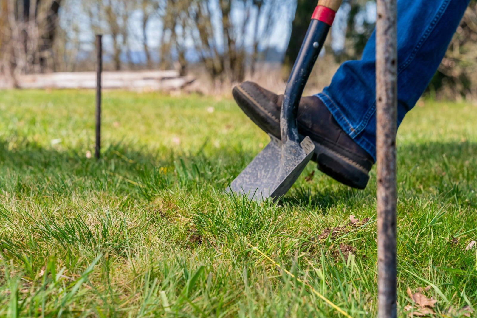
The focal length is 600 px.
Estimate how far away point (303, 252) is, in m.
0.906
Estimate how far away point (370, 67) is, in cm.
110.0
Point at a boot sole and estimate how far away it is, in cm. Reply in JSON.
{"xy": [320, 153], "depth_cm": 109.2}
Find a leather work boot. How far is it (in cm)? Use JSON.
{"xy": [313, 127], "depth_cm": 109.6}
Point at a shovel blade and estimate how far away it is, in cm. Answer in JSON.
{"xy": [273, 169], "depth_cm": 109.2}
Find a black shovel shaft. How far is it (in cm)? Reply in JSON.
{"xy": [301, 78], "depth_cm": 104.5}
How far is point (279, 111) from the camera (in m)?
1.095
